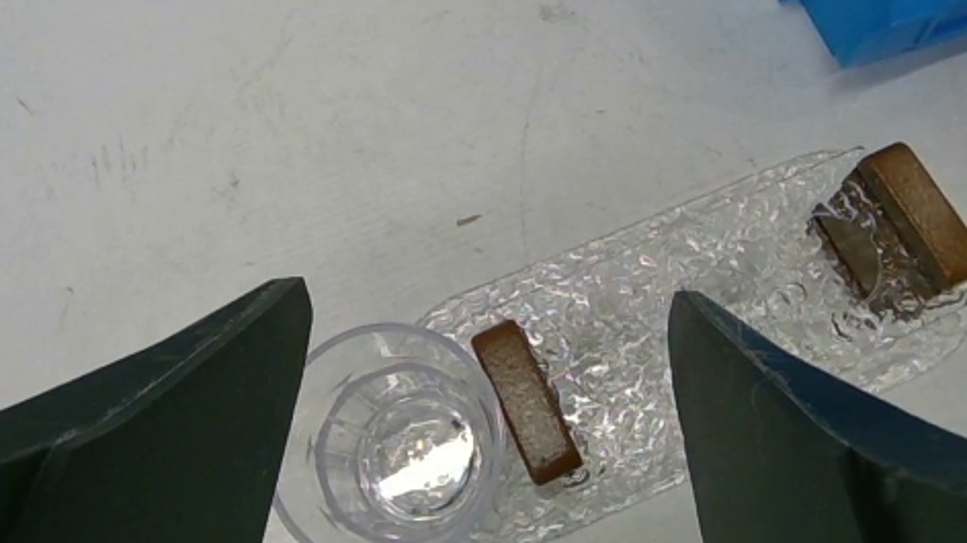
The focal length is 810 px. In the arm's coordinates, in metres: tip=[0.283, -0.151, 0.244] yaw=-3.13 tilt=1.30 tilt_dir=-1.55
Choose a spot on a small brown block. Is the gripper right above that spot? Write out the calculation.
Small brown block: at (531, 412)
Going straight down, the gripper lands at: (515, 427)
Offset right in the picture ~ 0.005 m
Offset up in the picture ~ 0.005 m
Picture right, in the arm's axes = (cos(yaw), sin(yaw)) = (cos(-3.13), sin(-3.13)) = (-1.000, -0.012)
Picture up, in the arm's axes = (-sin(yaw), cos(yaw)) = (0.012, -1.000)
Move = offset right * picture right + offset up * picture up = 0.005 * (-1.000, -0.012) + 0.005 * (0.012, -1.000) = (-0.005, -0.005) m
New position = tip + move = (0.283, -0.151) + (-0.005, -0.005) = (0.278, -0.156) m
Distance to move = sqrt((-0.005)**2 + (-0.005)**2) = 0.007 m
Lined up (within 0.02 m)? 0.007 < 0.02, so yes
